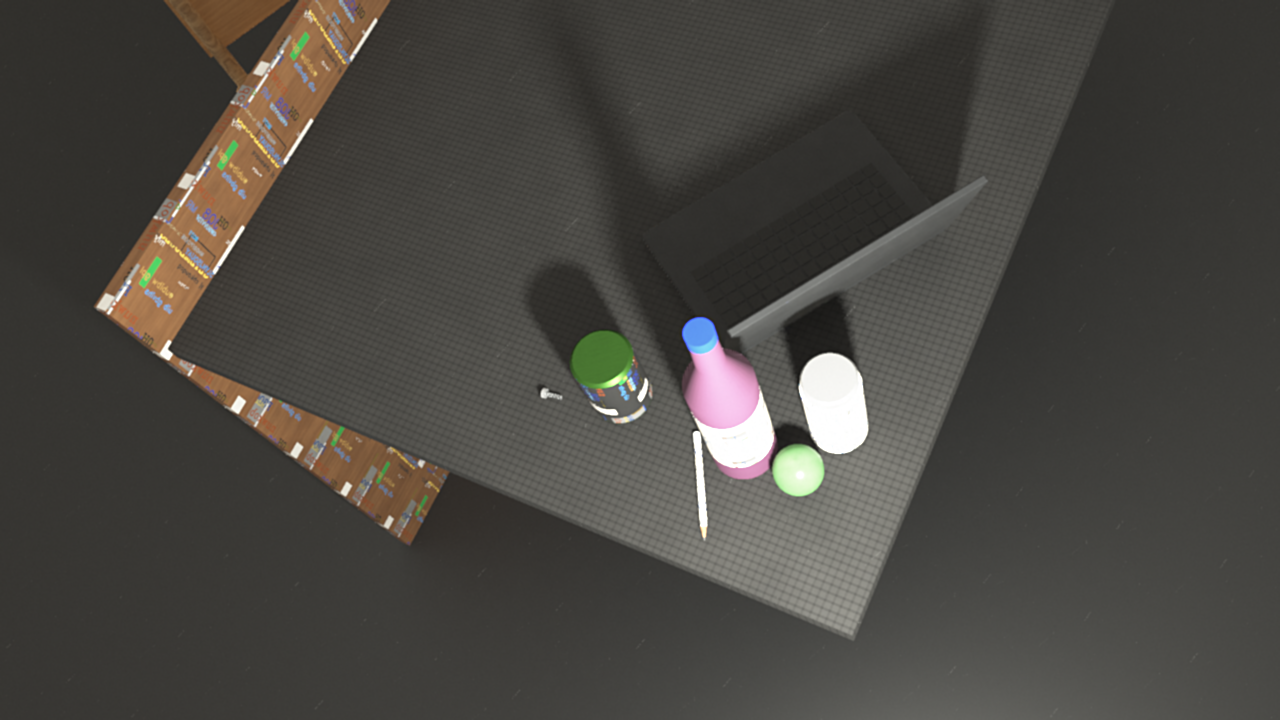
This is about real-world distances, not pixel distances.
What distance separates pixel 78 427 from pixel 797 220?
1896 mm

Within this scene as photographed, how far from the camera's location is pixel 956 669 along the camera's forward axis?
211.5 cm

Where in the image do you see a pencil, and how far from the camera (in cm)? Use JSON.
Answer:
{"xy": [700, 483], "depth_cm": 141.5}

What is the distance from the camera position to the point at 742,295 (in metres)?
1.50

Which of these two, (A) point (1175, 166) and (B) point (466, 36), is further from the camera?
(A) point (1175, 166)

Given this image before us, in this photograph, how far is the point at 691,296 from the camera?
1.52m

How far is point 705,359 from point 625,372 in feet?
0.70

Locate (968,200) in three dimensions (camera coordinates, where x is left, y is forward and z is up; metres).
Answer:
(-0.358, 1.357, 0.174)

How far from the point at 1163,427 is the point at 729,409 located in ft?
4.22

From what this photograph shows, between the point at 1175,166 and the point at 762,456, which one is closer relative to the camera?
the point at 762,456

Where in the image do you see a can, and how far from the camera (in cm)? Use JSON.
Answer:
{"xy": [611, 375], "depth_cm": 138.3}

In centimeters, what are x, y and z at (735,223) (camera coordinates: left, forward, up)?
(-11.9, 154.7, 17.0)

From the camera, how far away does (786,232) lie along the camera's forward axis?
60.03 inches

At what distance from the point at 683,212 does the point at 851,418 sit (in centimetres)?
39.1

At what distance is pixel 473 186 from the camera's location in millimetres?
1676

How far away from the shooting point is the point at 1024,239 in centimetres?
242.9

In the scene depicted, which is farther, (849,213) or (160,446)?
(160,446)

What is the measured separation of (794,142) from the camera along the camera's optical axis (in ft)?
5.18

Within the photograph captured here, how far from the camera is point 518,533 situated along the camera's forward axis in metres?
2.40
